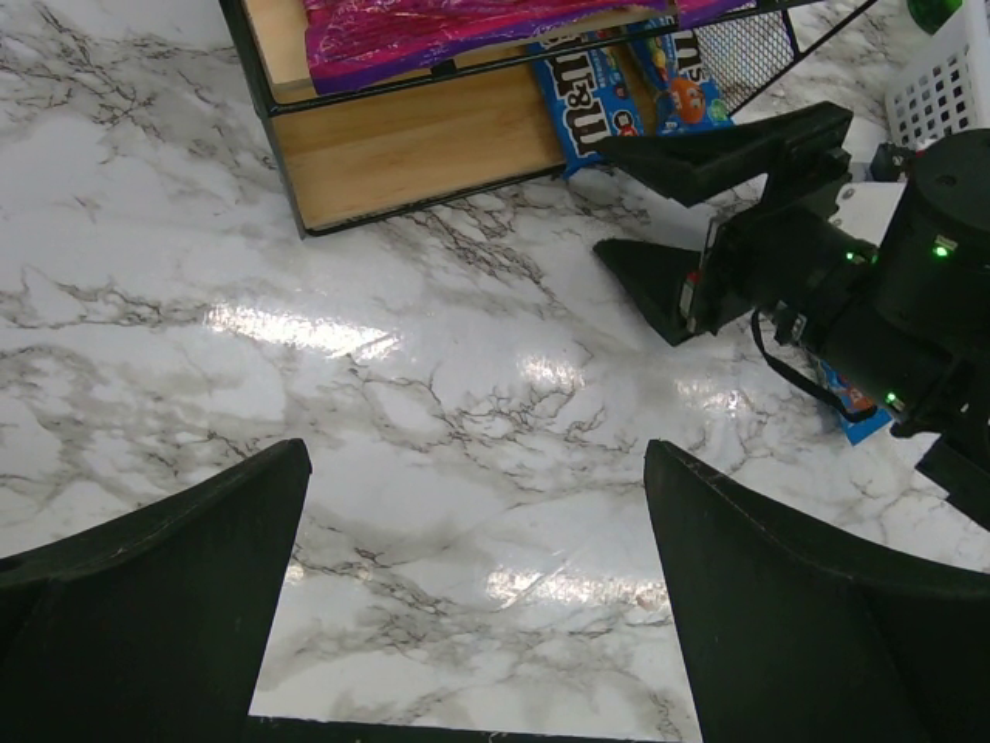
Which side of the blue packet at x=582, y=84 is its far side from the gripper, left or right, as the camera sees it?
right
Within the frame, could more equal-width items be lined up side by side to the left of the basket at x=939, y=93 than to its right?
yes
If the basket at x=939, y=93 slid sideways at a constant speed, which way, left or right, would get it out of the photo later?
left
